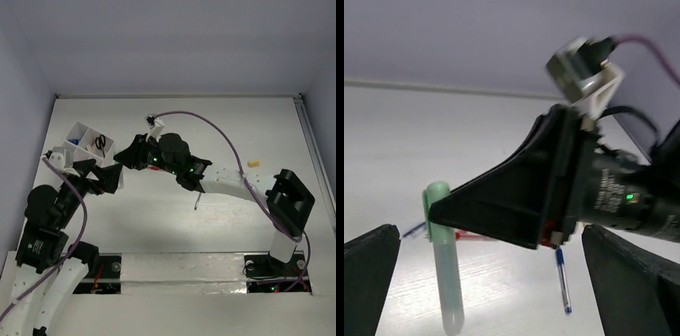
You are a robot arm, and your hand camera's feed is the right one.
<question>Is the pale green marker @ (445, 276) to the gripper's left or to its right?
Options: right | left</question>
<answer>left</answer>
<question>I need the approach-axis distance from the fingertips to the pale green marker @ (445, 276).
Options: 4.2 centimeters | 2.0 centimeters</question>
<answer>2.0 centimeters</answer>
